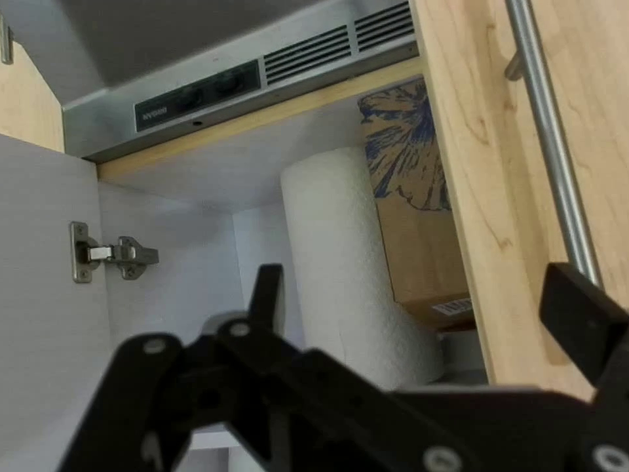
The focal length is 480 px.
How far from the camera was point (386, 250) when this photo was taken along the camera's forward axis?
402mm

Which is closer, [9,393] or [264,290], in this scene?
[264,290]

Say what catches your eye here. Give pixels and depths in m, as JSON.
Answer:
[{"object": "cardboard box", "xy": [422, 250], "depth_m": 0.390}, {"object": "white roll", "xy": [343, 263], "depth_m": 0.527}]

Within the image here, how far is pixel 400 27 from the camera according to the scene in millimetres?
397

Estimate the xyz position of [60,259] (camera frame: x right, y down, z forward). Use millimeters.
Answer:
(-240, 23, 462)

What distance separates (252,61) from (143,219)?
243 millimetres

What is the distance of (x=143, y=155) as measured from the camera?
0.520 meters

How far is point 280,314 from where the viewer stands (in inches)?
5.22

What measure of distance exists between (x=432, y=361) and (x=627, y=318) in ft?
1.436

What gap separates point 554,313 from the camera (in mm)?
154

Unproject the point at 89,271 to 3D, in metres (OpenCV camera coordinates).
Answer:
(-0.226, 0.035, 0.489)

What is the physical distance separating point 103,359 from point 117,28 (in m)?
0.319

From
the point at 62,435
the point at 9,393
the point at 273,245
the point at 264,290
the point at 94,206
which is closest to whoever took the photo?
the point at 264,290

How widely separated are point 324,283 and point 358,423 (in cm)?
45.7

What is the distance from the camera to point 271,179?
622 mm

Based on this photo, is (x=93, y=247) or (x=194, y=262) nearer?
(x=93, y=247)

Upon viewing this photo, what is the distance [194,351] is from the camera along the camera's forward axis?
0.380ft

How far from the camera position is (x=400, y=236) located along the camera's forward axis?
0.398m
